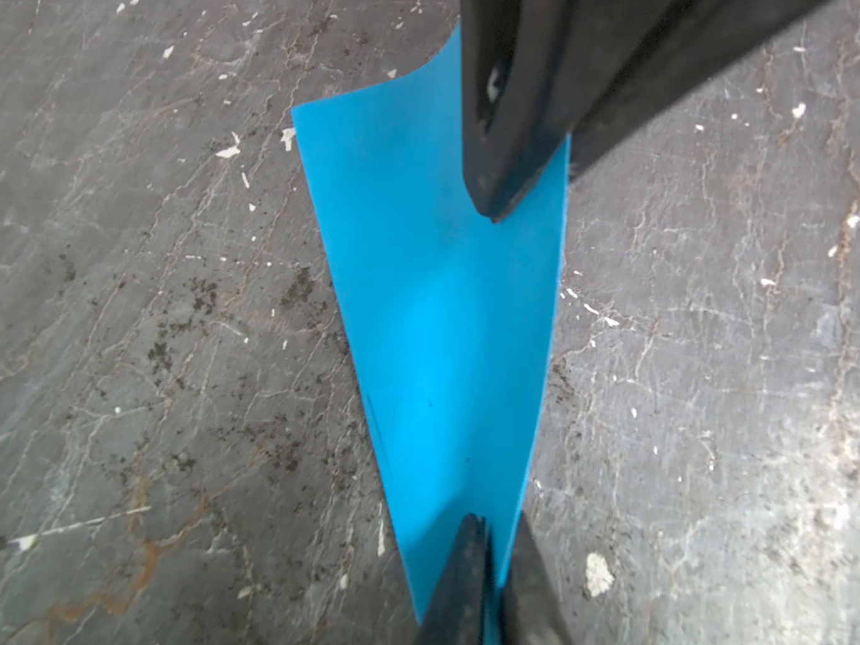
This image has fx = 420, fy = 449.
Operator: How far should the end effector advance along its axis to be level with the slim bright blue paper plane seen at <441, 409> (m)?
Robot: 0.026 m
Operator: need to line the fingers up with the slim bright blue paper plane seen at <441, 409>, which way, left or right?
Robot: Left
